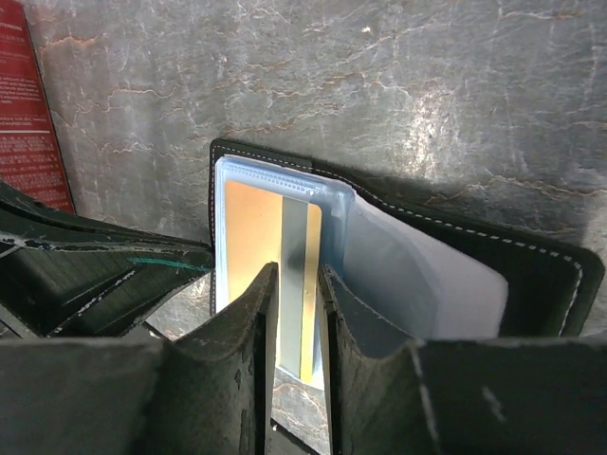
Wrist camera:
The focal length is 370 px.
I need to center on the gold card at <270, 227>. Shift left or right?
left

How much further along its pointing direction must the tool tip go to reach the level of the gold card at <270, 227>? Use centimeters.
about 1.9 centimeters

